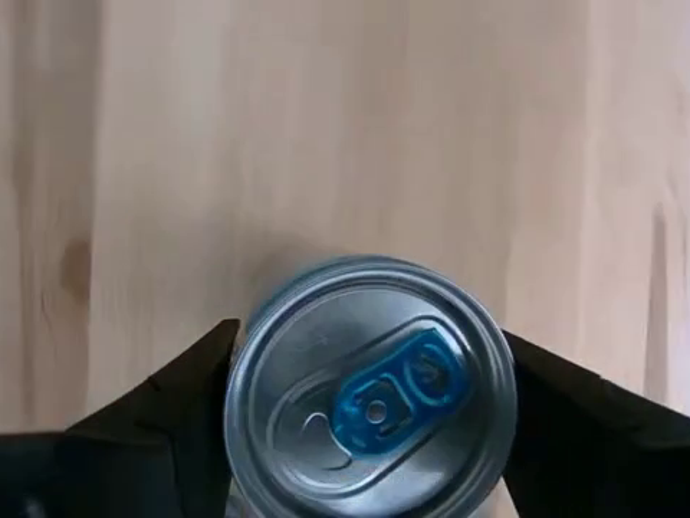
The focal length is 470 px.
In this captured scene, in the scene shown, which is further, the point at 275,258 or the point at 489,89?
the point at 489,89

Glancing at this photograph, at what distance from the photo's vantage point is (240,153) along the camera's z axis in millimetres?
214

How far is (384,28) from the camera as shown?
0.218m

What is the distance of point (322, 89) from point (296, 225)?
64 millimetres

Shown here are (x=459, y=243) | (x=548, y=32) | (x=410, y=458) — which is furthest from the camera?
(x=548, y=32)

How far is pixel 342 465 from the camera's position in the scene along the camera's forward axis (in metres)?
0.085

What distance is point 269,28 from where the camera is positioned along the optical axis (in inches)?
8.36

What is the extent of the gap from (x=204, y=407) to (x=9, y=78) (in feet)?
0.870

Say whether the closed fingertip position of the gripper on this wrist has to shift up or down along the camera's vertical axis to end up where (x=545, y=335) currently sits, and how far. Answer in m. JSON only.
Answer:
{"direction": "down", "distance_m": 0.027}

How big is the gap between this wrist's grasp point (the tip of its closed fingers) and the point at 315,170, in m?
0.125

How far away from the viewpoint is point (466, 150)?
234 millimetres

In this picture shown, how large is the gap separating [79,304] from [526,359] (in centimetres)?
24.4

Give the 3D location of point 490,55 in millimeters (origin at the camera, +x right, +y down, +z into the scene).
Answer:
(77, -107, 247)

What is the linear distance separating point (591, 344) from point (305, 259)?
0.184m

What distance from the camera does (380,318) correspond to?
0.287ft

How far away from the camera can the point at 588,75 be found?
0.899ft

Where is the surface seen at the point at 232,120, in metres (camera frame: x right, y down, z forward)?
(-0.052, -0.064, 0.212)

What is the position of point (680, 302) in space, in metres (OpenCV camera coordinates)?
(0.202, 0.026, 0.286)

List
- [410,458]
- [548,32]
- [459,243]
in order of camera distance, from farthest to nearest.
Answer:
[548,32]
[459,243]
[410,458]

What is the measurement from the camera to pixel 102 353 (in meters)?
0.210

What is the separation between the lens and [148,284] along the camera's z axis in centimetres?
21.1

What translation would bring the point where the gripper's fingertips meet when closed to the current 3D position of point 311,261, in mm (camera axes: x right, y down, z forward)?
(-22, -18, 110)

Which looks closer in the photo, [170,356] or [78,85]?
[170,356]

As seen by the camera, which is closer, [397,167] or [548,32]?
[397,167]

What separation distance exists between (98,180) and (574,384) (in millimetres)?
207

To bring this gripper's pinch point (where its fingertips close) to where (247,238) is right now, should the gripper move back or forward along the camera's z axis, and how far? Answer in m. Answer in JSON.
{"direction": "forward", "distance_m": 0.106}

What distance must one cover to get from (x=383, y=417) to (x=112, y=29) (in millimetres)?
210
